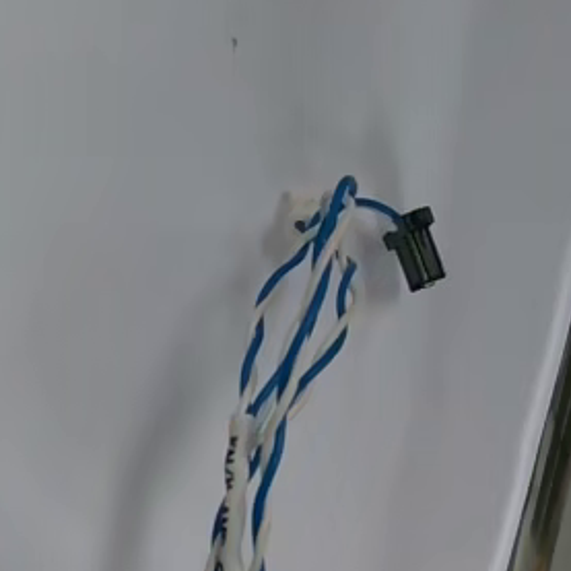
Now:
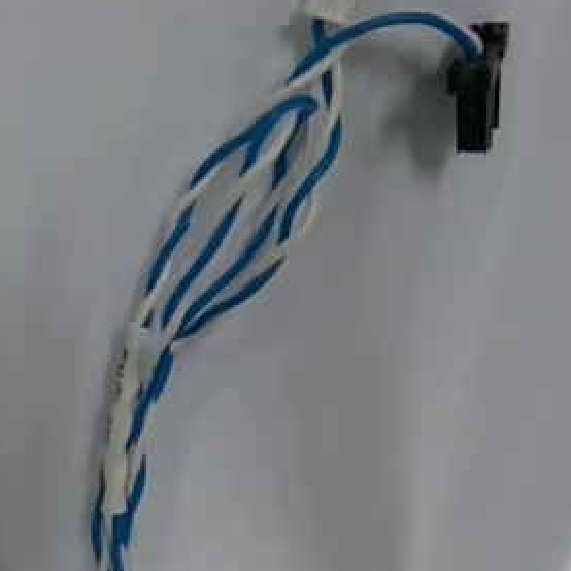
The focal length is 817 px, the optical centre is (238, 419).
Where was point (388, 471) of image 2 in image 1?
[337, 526]
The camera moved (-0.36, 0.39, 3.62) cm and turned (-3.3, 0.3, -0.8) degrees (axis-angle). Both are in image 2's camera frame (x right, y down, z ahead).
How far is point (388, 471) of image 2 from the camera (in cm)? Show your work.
Same point in image 1: (337, 526)
Lens distortion: small
With the camera's turn undone = (337, 526) rotated by (3.3, -0.3, 0.8) degrees = (331, 480)
Parallax in x = 331 − 388 = -57 px
Pixels from centre = 331 − 238 = 93 px
Depth = (focal length × move right − pixels from centre × move ahead) / parallax = (817 × (-0.36) − 93 × 3.62) / (-57) = (-294.12 − 336.66) / (-57) = -630.78 / (-57) = 11.1 cm
